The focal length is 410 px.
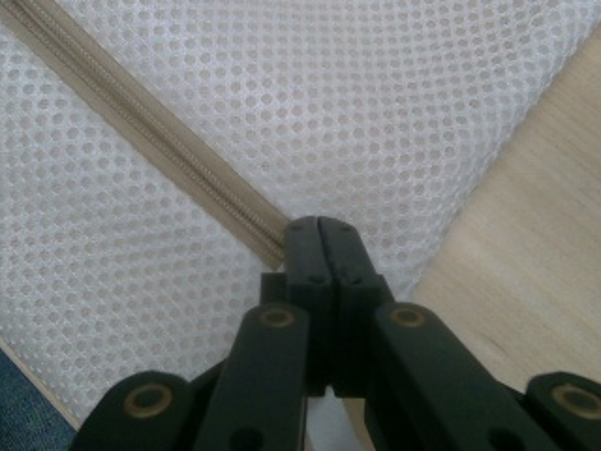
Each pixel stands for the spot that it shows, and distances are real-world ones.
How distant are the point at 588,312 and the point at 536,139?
0.160 ft

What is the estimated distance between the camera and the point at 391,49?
117mm

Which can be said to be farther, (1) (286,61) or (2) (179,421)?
(1) (286,61)

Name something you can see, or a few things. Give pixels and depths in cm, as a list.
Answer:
- zipper (136,106): 10.4 cm

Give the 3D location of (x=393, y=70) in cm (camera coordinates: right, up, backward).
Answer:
(2.6, 4.4, -11.7)

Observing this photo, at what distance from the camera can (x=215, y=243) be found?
93 mm

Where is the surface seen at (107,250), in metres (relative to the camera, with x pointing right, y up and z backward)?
(-0.045, -0.006, -0.093)

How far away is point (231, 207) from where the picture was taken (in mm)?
95

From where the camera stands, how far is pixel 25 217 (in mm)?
95

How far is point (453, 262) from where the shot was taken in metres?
0.111

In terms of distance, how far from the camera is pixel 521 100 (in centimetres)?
11.4

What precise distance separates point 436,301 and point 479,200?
0.096 feet

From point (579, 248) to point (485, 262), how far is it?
1.01 inches

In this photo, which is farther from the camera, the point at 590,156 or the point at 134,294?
the point at 590,156

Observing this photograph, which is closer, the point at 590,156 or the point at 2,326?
the point at 2,326

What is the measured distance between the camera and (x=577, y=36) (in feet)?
0.383

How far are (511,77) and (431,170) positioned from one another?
0.036 meters

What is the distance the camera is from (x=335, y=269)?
7.3cm
